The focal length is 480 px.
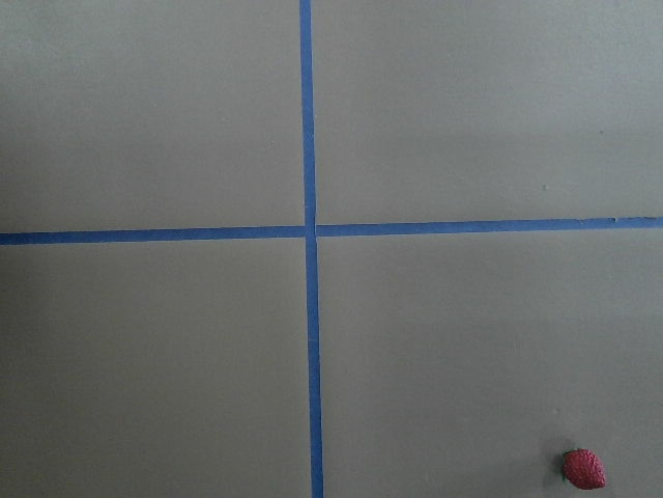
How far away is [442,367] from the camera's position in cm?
41.3

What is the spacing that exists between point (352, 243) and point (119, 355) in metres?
0.220

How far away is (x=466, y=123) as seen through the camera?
425mm

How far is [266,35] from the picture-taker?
42.6cm

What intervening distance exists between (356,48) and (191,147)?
0.170m

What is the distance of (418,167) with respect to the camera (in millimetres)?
422

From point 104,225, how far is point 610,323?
0.446 m

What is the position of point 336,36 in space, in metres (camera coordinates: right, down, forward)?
(0.004, -0.190, 0.427)

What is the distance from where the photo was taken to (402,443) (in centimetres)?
40.8

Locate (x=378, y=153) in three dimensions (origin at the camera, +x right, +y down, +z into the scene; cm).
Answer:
(4.1, -8.6, 42.2)

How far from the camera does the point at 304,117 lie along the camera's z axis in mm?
423

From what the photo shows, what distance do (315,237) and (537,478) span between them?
0.279 m

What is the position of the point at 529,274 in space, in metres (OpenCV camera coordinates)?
(0.172, 0.020, 0.419)

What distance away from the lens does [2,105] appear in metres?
0.419

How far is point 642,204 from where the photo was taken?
1.392 feet

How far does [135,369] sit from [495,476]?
31.9cm

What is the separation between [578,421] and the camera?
412mm

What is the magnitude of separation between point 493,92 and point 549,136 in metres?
0.063
